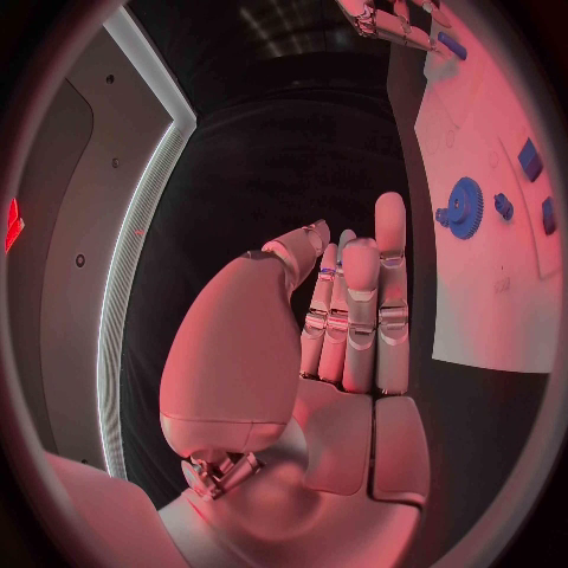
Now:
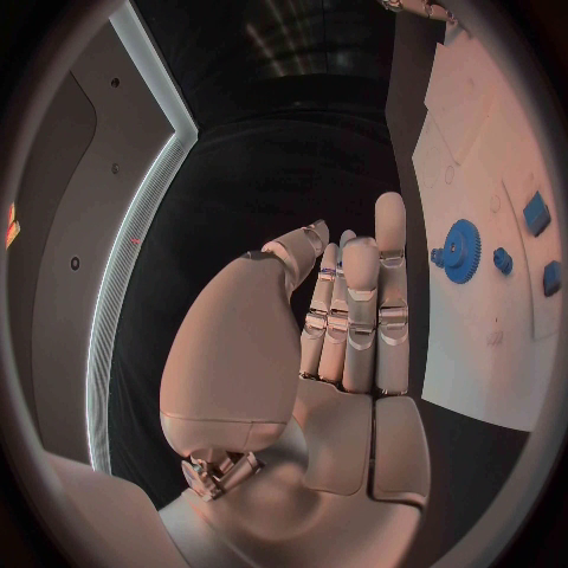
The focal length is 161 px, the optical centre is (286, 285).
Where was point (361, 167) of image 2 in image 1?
[363, 142]
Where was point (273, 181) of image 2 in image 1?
[276, 160]
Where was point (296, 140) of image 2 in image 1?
[296, 118]
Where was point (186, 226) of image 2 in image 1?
[189, 212]
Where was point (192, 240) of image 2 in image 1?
[196, 225]
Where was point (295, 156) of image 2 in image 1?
[296, 135]
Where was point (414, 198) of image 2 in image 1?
[418, 165]
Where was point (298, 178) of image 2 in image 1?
[300, 155]
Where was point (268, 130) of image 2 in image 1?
[267, 111]
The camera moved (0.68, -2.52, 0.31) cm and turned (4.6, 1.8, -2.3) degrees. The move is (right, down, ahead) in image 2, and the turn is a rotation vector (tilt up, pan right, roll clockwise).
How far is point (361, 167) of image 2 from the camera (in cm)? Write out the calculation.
Match in image 1: (363, 142)
Lens distortion: too large to triangulate
Depth: about 72.0 cm
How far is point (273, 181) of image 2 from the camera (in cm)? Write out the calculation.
Match in image 1: (276, 160)
Lens distortion: too large to triangulate
Depth: about 81.0 cm
